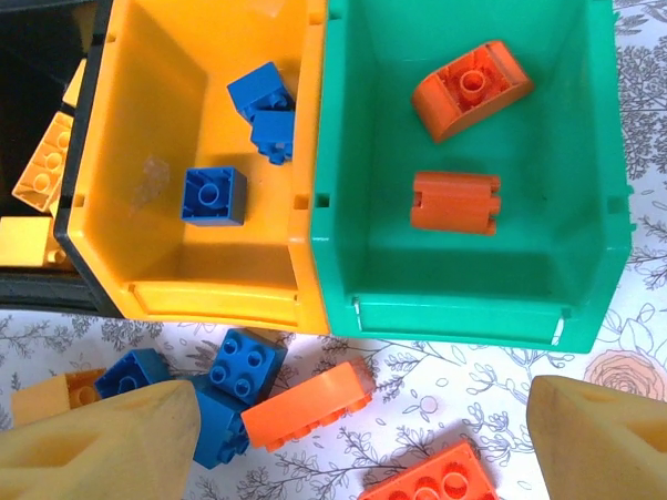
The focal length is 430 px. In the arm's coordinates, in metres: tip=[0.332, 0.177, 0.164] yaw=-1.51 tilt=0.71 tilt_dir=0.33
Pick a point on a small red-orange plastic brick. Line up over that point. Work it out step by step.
Small red-orange plastic brick: at (318, 400)
Where the gripper would land: (423, 362)
Offset right in the picture ≈ -0.049 m
Offset up in the picture ≈ -0.017 m
Picture right, in the arm's axes = (cos(yaw), sin(yaw)) = (cos(-1.51), sin(-1.51)) = (0.061, -0.998)
Picture up, in the arm's axes = (-sin(yaw), cos(yaw)) = (0.998, 0.061)
Move = offset right * picture right + offset up * picture up = -0.049 * (0.061, -0.998) + (-0.017) * (0.998, 0.061) = (-0.020, 0.048) m
Goal = tip + move = (0.332, 0.177) + (-0.020, 0.048) = (0.312, 0.225) m
Distance to move = sqrt((-0.020)^2 + 0.048^2) = 0.052 m
Already lined up (within 0.02 m)? 0.052 >= 0.02, so no
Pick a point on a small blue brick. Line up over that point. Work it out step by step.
Small blue brick: at (247, 364)
Where the gripper would land: (423, 362)
Offset right in the picture ≈ -0.091 m
Offset up in the picture ≈ 0.001 m
Picture right, in the arm's axes = (cos(yaw), sin(yaw)) = (cos(-1.51), sin(-1.51)) = (0.061, -0.998)
Picture up, in the arm's axes = (-sin(yaw), cos(yaw)) = (0.998, 0.061)
Move = offset right * picture right + offset up * picture up = -0.091 * (0.061, -0.998) + 0.001 * (0.998, 0.061) = (-0.005, 0.091) m
Goal = tip + move = (0.332, 0.177) + (-0.005, 0.091) = (0.327, 0.268) m
Distance to move = sqrt((-0.005)^2 + 0.091^2) = 0.091 m
Already lined up (within 0.02 m)? 0.091 >= 0.02, so no
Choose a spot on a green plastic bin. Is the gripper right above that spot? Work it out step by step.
Green plastic bin: at (533, 286)
Where the gripper would land: (423, 362)
Offset right in the picture ≈ 0.060 m
Offset up in the picture ≈ 0.037 m
Picture right, in the arm's axes = (cos(yaw), sin(yaw)) = (cos(-1.51), sin(-1.51)) = (0.061, -0.998)
Picture up, in the arm's axes = (-sin(yaw), cos(yaw)) = (0.998, 0.061)
Move = offset right * picture right + offset up * picture up = 0.060 * (0.061, -0.998) + 0.037 * (0.998, 0.061) = (0.041, -0.058) m
Goal = tip + move = (0.332, 0.177) + (0.041, -0.058) = (0.373, 0.119) m
Distance to move = sqrt(0.041^2 + (-0.058)^2) = 0.071 m
Lined up (within 0.02 m)? 0.071 >= 0.02, so no
